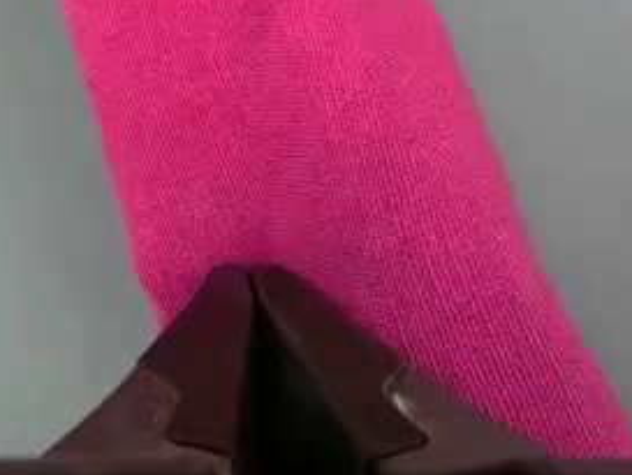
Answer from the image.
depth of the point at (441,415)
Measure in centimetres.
6.9
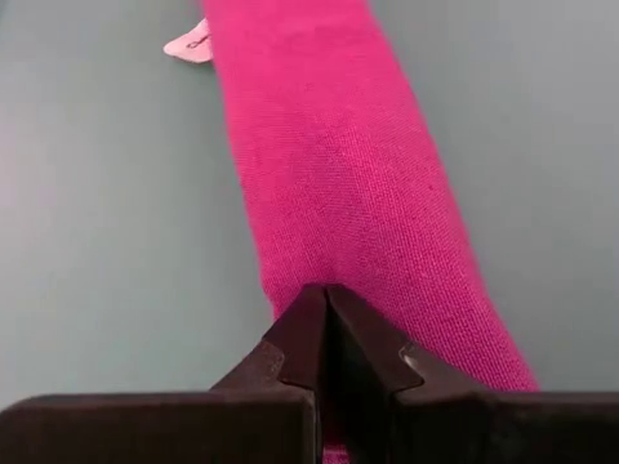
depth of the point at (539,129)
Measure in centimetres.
13.6
